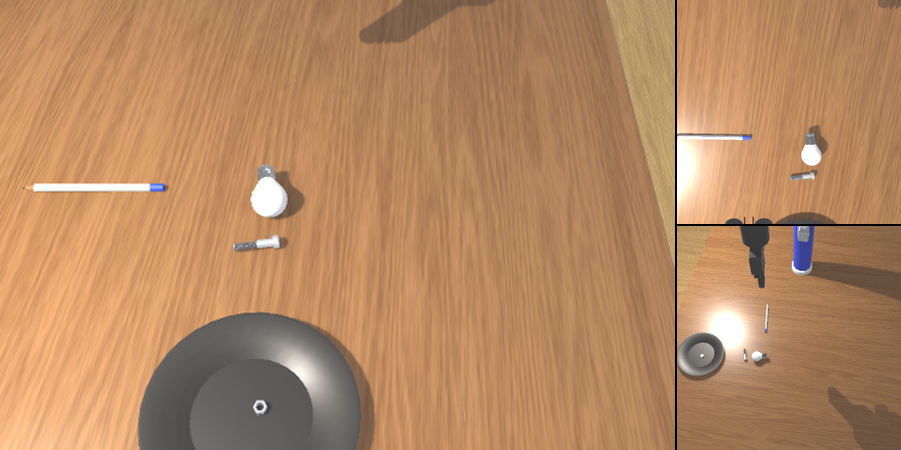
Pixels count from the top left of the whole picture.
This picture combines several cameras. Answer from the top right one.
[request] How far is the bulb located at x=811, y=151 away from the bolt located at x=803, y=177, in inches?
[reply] I get 2.3 inches.
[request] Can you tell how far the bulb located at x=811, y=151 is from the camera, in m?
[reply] The bulb located at x=811, y=151 sits about 0.446 meters away.
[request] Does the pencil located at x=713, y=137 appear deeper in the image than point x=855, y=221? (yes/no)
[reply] No.
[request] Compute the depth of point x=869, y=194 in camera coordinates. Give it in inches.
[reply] It's about 20.1 inches away.
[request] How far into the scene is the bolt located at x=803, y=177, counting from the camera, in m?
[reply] The bolt located at x=803, y=177 sits about 0.472 meters away.
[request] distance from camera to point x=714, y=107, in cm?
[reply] It's roughly 43.4 centimeters from the lens.
